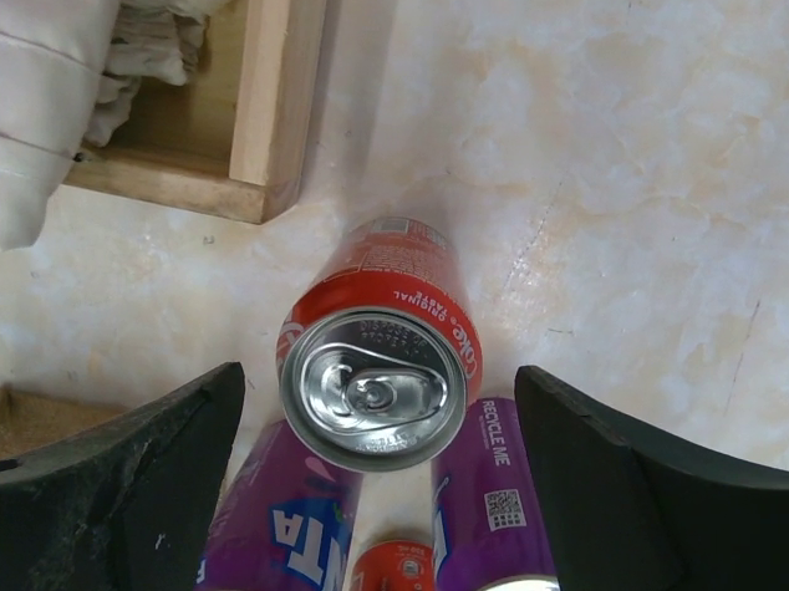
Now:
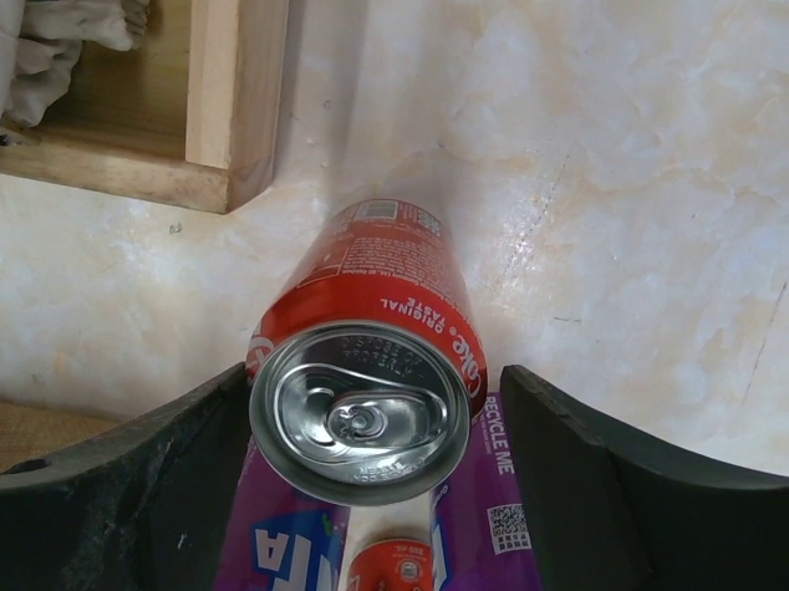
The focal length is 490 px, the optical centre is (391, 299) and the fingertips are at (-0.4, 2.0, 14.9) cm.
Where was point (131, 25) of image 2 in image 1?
[185, 64]
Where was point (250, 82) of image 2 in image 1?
[287, 113]
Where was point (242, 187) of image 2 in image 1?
[274, 202]
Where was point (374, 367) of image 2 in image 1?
[387, 347]
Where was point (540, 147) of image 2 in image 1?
[536, 175]
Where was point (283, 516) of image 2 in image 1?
[297, 501]
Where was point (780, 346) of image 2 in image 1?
[757, 360]
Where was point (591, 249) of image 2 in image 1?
[582, 267]
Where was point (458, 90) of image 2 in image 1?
[465, 124]
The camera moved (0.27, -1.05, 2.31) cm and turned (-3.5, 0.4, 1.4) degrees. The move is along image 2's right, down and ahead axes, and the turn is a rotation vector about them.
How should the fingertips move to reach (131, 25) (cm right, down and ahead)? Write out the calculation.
In image 1: (185, 64)
Lens distortion: small
Without the rotation = (185, 64) rotated by (3.5, -0.4, -1.4) degrees = (168, 31)
Parallax in x = 168 - 131 = 37 px
Pixels from centre = 168 - 391 = -223 px
Depth = (focal length * move right - pixels from centre * move ahead) / parallax = (490 * 0.27 - (-223) * 2.31) / 37 = (132.3 - (-515.13)) / 37 = 647.43 / 37 = 17.5 cm
Right of the camera: about -9.5 cm
Down from the camera: about -9.9 cm
Offset = (right, down, depth) - fingertips = (-9.5, -9.9, 17.5) - (-0.4, 2.0, 14.9) = (-9.1, -11.9, 2.6) cm
If I closed now, would that point be between the fingertips? no
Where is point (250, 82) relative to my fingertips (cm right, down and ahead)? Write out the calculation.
In image 1: (287, 113)
Lens distortion: small
Without the rotation = (287, 113) rotated by (3.5, -0.4, -1.4) degrees = (276, 80)
Parallax in x = 276 - 250 = 26 px
Pixels from centre = 276 - 391 = -115 px
Depth = (focal length * move right - pixels from centre * move ahead) / parallax = (490 * 0.27 - (-115) * 2.31) / 26 = (132.3 - (-265.65)) / 26 = 397.95 / 26 = 15.3 cm
Right of the camera = (x - centre x) * depth / focal length = (250 - 391) * 15.3 / 490 = -4.4 cm
Down from the camera = (y - centre y) * depth / focal length = (82 - 299) * 15.3 / 490 = -6.8 cm
Offset = (right, down, depth) - fingertips = (-4.4, -6.8, 15.3) - (-0.4, 2.0, 14.9) = (-4.0, -8.8, 0.4) cm
If I closed now, would that point be between the fingertips? no
